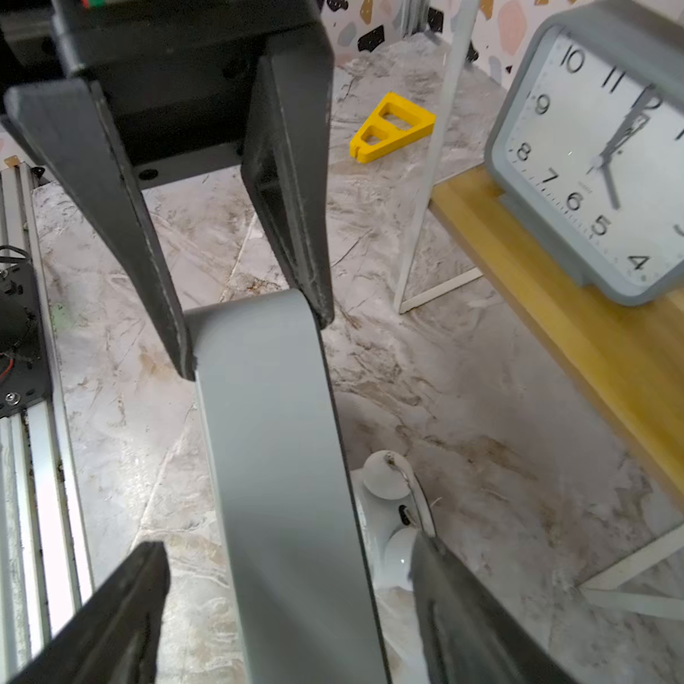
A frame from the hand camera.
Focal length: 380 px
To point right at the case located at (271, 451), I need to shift 0.3 inches to the left and 0.3 inches up.
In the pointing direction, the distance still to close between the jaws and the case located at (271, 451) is 1.1 inches.
